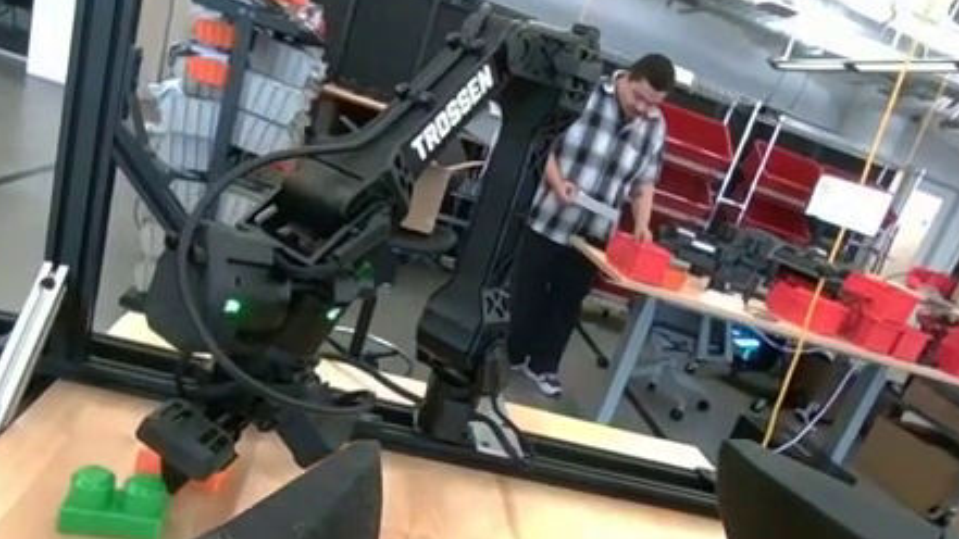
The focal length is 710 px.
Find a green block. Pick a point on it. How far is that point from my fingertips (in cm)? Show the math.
Where the fingertips would meet: at (549, 467), depth: about 10.9 cm
Green block: at (114, 514), depth: about 46.1 cm
Forward = object depth - fingertip depth = 46.1 - 10.9 = 35.2 cm
Right of the fingertips: about -25.3 cm
Down from the fingertips: about 9.1 cm
Distance = sqrt(forward^2 + right^2 + down^2) = sqrt(35.2^2 + (-25.3)^2 + 9.1^2) = 44.3 cm
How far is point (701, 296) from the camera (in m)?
2.603
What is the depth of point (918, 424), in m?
3.597
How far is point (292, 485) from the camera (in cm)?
8.7
